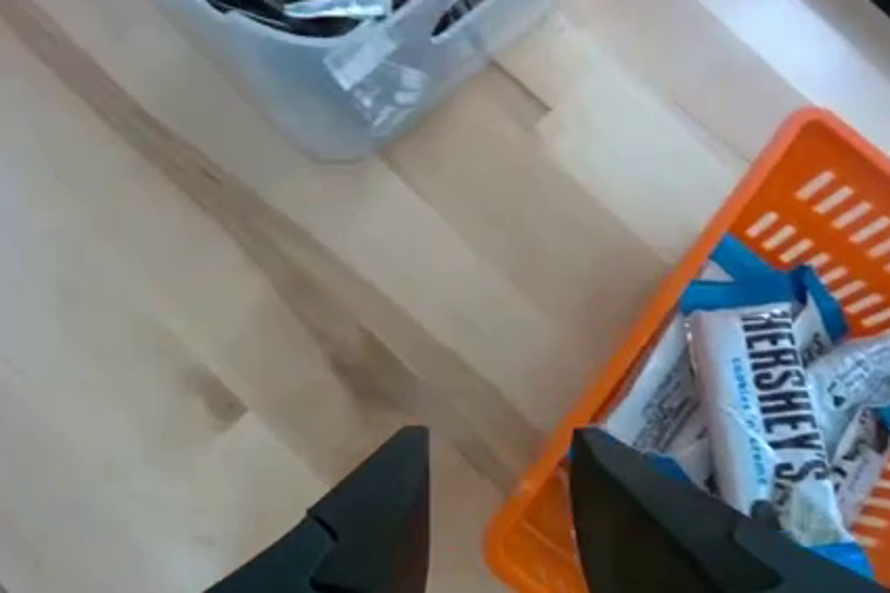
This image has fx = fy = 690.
### Distance from the jaw tips to the orange basket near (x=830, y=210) along the approach axis (metres)? Reply in plain English.
Approximately 0.110 metres.

### Which way is the orange basket from the gripper, left or right? Reply in plain English.
Confirmed: right.

### For pointing straight at the orange basket, is the needed shift up or down in the camera frame? Reply in plain English.
Shift up, then it points at the orange basket.

